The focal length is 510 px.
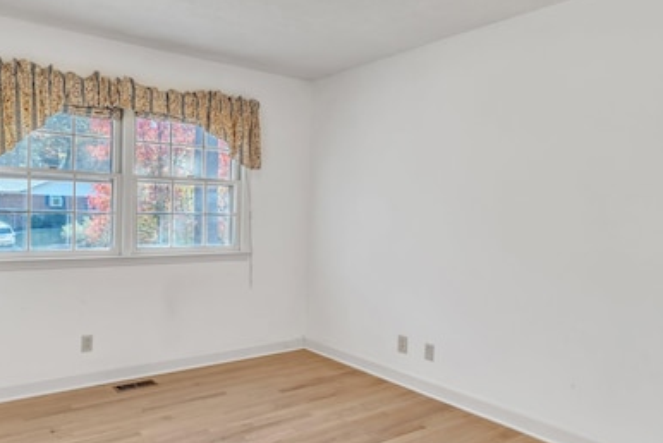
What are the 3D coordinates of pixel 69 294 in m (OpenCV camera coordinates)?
(-1.86, 0.52, 3.43)

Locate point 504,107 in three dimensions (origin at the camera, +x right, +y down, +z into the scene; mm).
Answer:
(1068, -724, 3406)

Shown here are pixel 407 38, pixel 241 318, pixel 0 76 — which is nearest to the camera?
pixel 0 76

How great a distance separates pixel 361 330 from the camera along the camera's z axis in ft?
14.2

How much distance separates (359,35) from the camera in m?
3.59

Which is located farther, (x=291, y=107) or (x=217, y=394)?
(x=291, y=107)

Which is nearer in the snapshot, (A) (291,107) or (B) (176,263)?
(B) (176,263)

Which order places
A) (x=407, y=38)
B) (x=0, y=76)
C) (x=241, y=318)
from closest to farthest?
1. (x=0, y=76)
2. (x=407, y=38)
3. (x=241, y=318)

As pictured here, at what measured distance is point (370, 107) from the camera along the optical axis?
4.29 metres

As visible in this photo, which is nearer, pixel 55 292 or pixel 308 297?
pixel 55 292

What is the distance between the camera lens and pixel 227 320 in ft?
14.1

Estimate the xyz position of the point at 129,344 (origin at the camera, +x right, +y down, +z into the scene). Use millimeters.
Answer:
(-1539, 932, 3724)

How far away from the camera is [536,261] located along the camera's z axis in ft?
10.6

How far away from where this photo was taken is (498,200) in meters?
3.43

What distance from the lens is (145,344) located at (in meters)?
3.80

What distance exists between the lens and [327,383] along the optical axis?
3883 millimetres

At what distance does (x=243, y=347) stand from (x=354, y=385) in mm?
1078

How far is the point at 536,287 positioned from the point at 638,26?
149 cm

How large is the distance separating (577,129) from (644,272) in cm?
84

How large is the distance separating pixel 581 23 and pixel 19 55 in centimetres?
343

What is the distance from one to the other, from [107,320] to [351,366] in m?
2.01

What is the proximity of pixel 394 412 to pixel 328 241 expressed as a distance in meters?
1.70

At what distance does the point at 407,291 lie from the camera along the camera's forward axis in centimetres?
397
